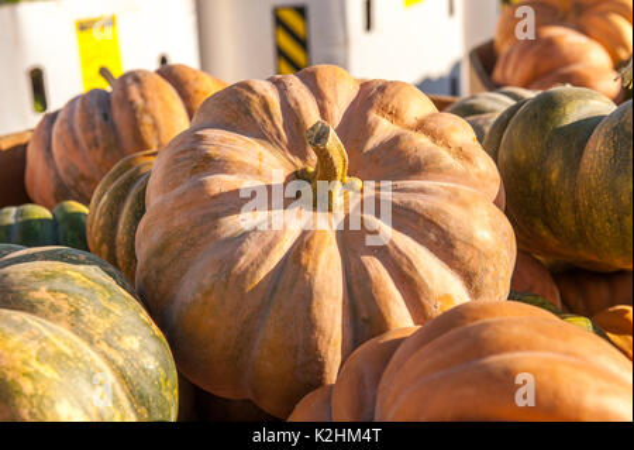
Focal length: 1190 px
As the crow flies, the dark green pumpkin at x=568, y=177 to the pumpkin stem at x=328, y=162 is 36 cm.
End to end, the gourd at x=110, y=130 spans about 29 cm.
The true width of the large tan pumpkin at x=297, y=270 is 36 cm.
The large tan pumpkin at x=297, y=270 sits 113 cm from the camera.
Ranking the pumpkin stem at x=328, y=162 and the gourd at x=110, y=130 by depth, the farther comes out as the gourd.
